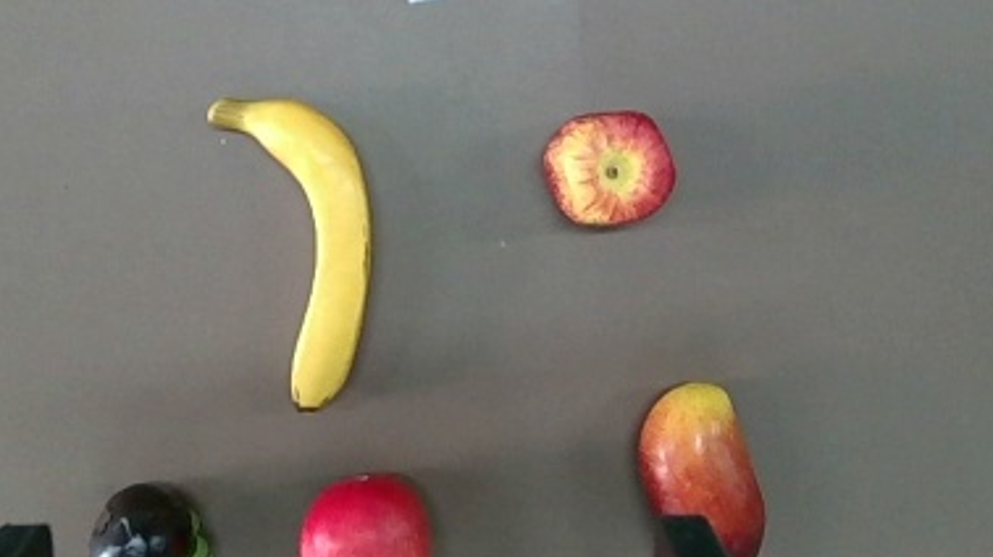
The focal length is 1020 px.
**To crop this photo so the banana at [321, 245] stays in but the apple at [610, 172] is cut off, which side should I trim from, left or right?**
Right.

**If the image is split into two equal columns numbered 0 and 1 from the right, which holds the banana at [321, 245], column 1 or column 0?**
Column 1.

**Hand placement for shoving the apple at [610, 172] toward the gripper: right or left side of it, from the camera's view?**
Right.

